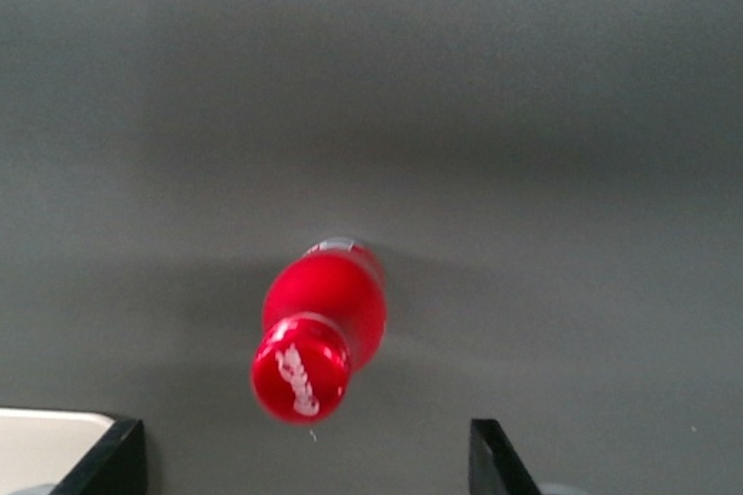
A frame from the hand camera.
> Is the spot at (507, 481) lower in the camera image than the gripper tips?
Yes.
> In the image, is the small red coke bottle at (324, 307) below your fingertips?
No.
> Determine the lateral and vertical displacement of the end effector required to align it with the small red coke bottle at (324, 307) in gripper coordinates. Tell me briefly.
Move 0.6 centimeters right and 2.8 centimeters up.
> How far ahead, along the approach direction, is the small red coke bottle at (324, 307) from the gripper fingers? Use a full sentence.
Only counting the approach direction, the small red coke bottle at (324, 307) is forward of the fingertip plane by 2.9 centimeters.
